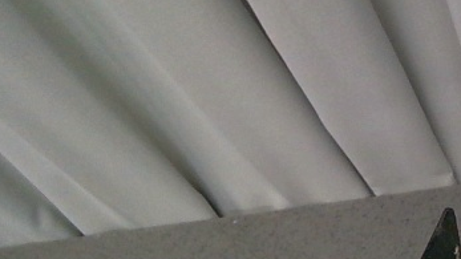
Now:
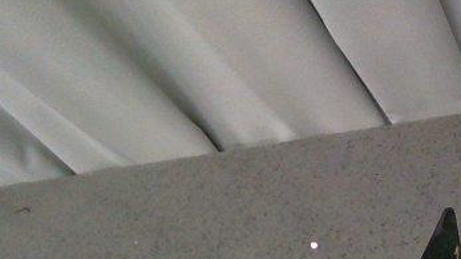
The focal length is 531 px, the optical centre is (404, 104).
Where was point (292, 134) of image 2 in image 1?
[286, 203]
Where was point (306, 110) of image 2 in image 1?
[299, 183]
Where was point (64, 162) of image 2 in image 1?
[73, 224]
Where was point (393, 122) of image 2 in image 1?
[377, 195]
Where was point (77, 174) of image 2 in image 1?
[85, 235]
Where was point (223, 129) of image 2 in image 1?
[223, 196]
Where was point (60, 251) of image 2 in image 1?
out of view
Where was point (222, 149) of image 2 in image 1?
[222, 215]
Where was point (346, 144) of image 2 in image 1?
[334, 213]
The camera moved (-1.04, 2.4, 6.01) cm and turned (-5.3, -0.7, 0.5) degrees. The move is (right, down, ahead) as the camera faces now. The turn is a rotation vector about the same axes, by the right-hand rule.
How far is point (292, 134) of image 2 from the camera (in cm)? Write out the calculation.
In image 1: (286, 203)
Lens distortion: small
Corrected for the turn = (286, 203) rotated by (5.3, 0.7, -0.5) degrees = (295, 154)
Parallax in y = 154 - 134 = 20 px
Pixels from centre = 154 - 104 = 50 px
Depth = (focal length × move down - pixels from centre × move ahead) / parallax = (531 × 2.4 - 50 × 6.01) / 20 = (1274.4 - 300.5) / 20 = 973.9 / 20 = 48.7 cm
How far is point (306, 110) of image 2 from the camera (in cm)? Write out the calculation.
In image 1: (299, 183)
Lens distortion: small
Corrected for the turn = (299, 183) rotated by (5.3, 0.7, -0.5) degrees = (307, 134)
Parallax in y = 134 - 110 = 24 px
Pixels from centre = 134 - 104 = 30 px
Depth = (focal length × move down - pixels from centre × move ahead) / parallax = (531 × 2.4 - 30 × 6.01) / 24 = (1274.4 - 180.3) / 24 = 1094.1 / 24 = 45.6 cm
